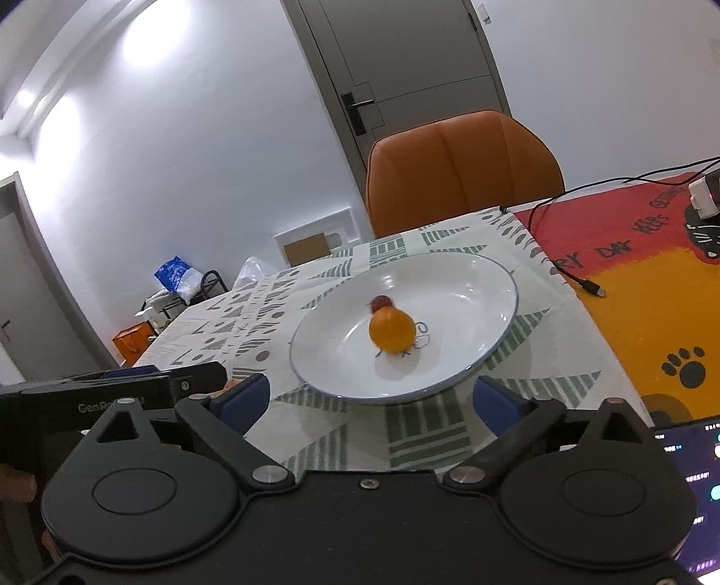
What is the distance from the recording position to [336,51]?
4.453 ft

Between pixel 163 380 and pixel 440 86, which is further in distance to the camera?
pixel 440 86

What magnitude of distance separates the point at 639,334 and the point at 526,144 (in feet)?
2.077

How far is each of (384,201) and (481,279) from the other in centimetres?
46.5

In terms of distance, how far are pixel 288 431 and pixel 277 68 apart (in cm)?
178.2

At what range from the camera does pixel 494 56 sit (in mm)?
1283

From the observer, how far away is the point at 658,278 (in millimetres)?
250

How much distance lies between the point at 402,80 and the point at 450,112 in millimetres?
291

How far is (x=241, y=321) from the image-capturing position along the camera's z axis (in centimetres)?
49.5

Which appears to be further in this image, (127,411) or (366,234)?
(366,234)

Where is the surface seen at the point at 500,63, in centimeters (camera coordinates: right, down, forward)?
(64.8, -115.7, 127.0)

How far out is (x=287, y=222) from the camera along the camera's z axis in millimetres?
1827

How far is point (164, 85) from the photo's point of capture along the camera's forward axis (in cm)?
141.4

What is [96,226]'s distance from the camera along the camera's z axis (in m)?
1.839

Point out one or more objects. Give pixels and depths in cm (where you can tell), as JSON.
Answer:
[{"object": "cable", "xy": [561, 269]}, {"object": "lit screen", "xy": [693, 453]}, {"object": "plate", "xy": [472, 279], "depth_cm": 32.1}, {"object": "orange fruit", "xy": [391, 329], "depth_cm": 29.0}]

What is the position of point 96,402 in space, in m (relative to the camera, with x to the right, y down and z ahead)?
(-0.132, 0.050, 0.116)

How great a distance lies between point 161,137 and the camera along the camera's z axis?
157.6 centimetres

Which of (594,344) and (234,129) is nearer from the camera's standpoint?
(594,344)
